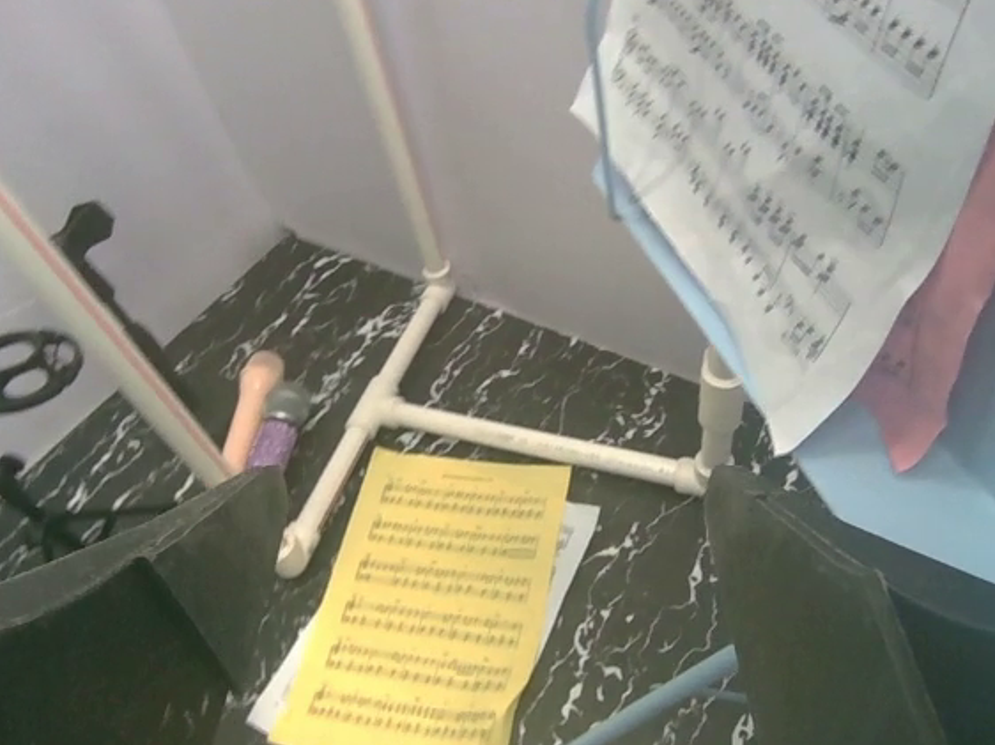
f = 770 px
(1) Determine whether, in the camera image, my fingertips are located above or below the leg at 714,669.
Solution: above
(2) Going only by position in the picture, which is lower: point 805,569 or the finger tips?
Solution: point 805,569
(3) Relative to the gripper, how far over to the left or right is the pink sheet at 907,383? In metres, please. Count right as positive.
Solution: +0.109
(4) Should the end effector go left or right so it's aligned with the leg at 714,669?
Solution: right
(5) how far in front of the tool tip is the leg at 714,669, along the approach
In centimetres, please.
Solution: 7.2
